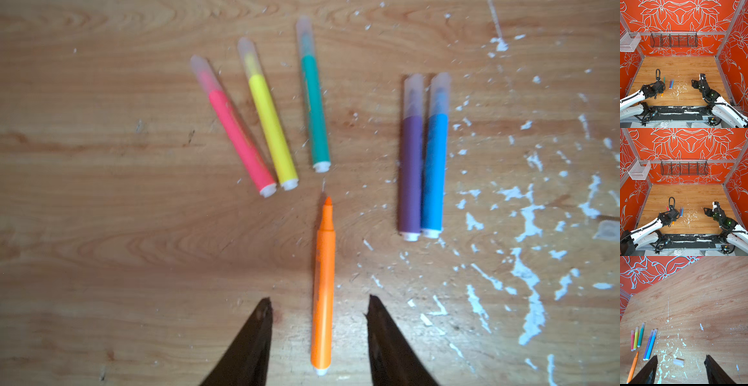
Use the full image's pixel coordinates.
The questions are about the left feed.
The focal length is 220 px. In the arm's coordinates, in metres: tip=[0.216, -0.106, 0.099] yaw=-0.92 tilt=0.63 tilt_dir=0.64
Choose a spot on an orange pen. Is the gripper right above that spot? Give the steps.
Orange pen: at (324, 284)
Spot straight below the gripper: (312, 270)
Offset right in the image ≈ 0.008 m
Offset up in the image ≈ -0.009 m
Image right, in the arm's axes = (cos(yaw), sin(yaw)) = (cos(-0.92), sin(-0.92)) = (0.606, -0.796)
Image up, in the arm's axes = (-sin(yaw), cos(yaw)) = (0.796, 0.606)
Move = offset right × image right + offset up × image up = 0.008 × (0.606, -0.796) + (-0.009) × (0.796, 0.606) = (-0.002, -0.012) m
Target = tip + move = (0.216, -0.106) + (-0.002, -0.012) = (0.214, -0.118) m
Length of the move = √((-0.002)² + (-0.012)²) = 0.012 m
Lined up (within 0.02 m)? 0.012 < 0.02, so yes
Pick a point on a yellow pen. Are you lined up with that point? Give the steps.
Yellow pen: at (271, 127)
Spot straight below the gripper: (312, 270)
Offset right in the image ≈ -0.034 m
Offset up in the image ≈ 0.110 m
Image right, in the arm's axes = (cos(yaw), sin(yaw)) = (cos(-0.92), sin(-0.92)) = (0.606, -0.796)
Image up, in the arm's axes = (-sin(yaw), cos(yaw)) = (0.796, 0.606)
Move = offset right × image right + offset up × image up = -0.034 × (0.606, -0.796) + 0.110 × (0.796, 0.606) = (0.067, 0.094) m
Target = tip + move = (0.216, -0.106) + (0.067, 0.094) = (0.283, -0.012) m
Length of the move = √(0.067² + 0.094²) = 0.115 m
Lined up (within 0.02 m)? 0.115 ≥ 0.02, so no
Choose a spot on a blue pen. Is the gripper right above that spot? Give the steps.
Blue pen: at (434, 167)
Spot straight below the gripper: (312, 270)
Offset right in the image ≈ 0.102 m
Offset up in the image ≈ 0.077 m
Image right, in the arm's axes = (cos(yaw), sin(yaw)) = (cos(-0.92), sin(-0.92)) = (0.606, -0.796)
Image up, in the arm's axes = (-sin(yaw), cos(yaw)) = (0.796, 0.606)
Move = offset right × image right + offset up × image up = 0.102 × (0.606, -0.796) + 0.077 × (0.796, 0.606) = (0.123, -0.035) m
Target = tip + move = (0.216, -0.106) + (0.123, -0.035) = (0.339, -0.141) m
Length of the move = √(0.123² + (-0.035)²) = 0.128 m
Lined up (within 0.02 m)? 0.128 ≥ 0.02, so no
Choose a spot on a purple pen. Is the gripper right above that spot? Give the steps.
Purple pen: at (411, 167)
Spot straight below the gripper: (312, 270)
Offset right in the image ≈ 0.083 m
Offset up in the image ≈ 0.078 m
Image right, in the arm's axes = (cos(yaw), sin(yaw)) = (cos(-0.92), sin(-0.92)) = (0.606, -0.796)
Image up, in the arm's axes = (-sin(yaw), cos(yaw)) = (0.796, 0.606)
Move = offset right × image right + offset up × image up = 0.083 × (0.606, -0.796) + 0.078 × (0.796, 0.606) = (0.112, -0.019) m
Target = tip + move = (0.216, -0.106) + (0.112, -0.019) = (0.328, -0.125) m
Length of the move = √(0.112² + (-0.019)²) = 0.114 m
Lined up (within 0.02 m)? 0.114 ≥ 0.02, so no
